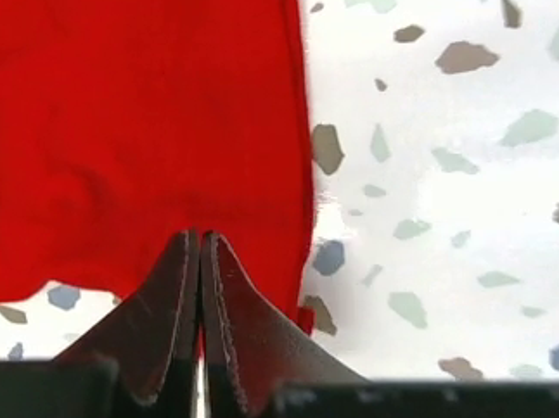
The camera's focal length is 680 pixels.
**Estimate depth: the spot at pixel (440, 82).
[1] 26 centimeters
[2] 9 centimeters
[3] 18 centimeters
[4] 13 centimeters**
[1]

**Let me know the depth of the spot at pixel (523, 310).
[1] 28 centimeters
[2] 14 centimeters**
[1]

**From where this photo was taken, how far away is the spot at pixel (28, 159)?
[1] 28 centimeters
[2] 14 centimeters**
[1]

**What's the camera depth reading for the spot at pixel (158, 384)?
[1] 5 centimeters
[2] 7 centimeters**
[2]

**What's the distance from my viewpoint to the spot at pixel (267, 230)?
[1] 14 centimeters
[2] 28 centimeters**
[2]

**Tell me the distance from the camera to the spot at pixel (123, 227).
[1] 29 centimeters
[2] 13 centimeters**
[1]

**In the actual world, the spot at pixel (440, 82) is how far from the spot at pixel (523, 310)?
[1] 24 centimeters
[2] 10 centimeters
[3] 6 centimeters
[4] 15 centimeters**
[2]

